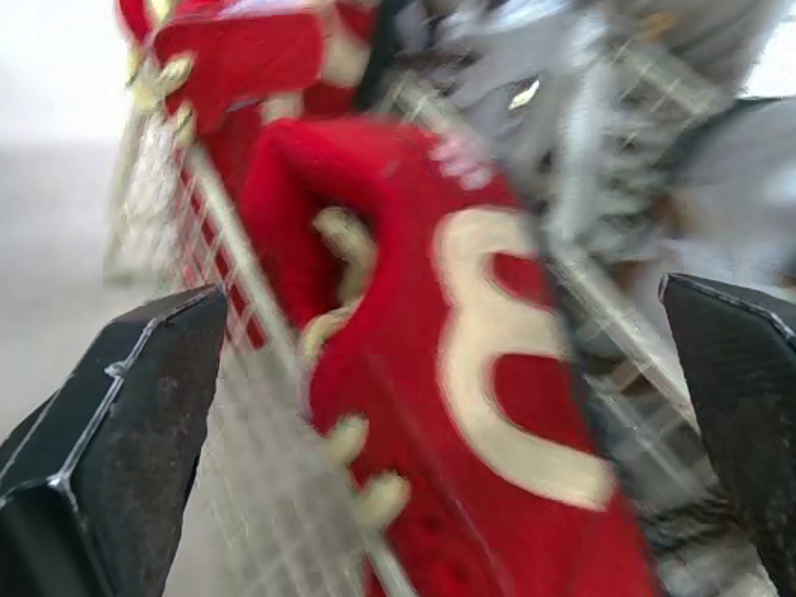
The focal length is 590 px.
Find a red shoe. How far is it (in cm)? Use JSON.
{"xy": [442, 393], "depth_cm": 10.3}
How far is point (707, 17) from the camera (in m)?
0.185
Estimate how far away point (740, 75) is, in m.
0.193
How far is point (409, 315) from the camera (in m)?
0.106
